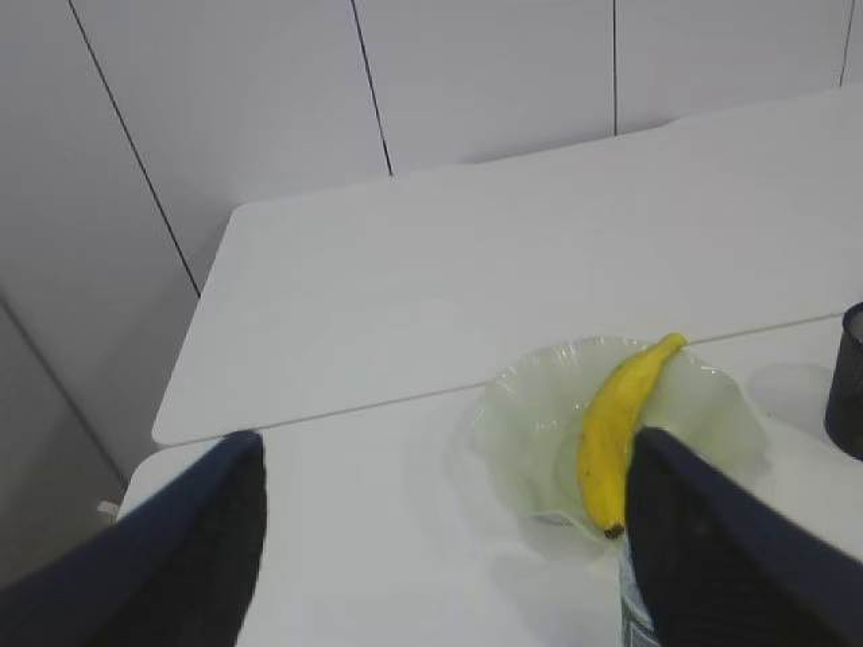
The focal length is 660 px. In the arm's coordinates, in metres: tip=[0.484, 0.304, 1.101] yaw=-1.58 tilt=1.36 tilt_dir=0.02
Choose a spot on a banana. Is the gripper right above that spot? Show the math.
Banana: pixel (610, 423)
Spot straight below the gripper: below the image
Error right in the image ≈ 0.102 m
Error up in the image ≈ 0.310 m
Image right, in the arm's axes = (cos(yaw), sin(yaw)) = (cos(-1.58), sin(-1.58)) = (-0.009, -1.000)
Image up, in the arm's axes = (-sin(yaw), cos(yaw)) = (1.000, -0.009)
Move = error right × image right + error up × image up = 0.102 × (-0.009, -1.000) + 0.310 × (1.000, -0.009) = (0.309, -0.105) m
Goal = tip + move = (0.484, 0.304) + (0.309, -0.105) = (0.793, 0.199) m
Distance to move = √(0.309² + (-0.105)²) = 0.326 m
Lined up (within 0.02 m)? 0.326 ≥ 0.02, so no
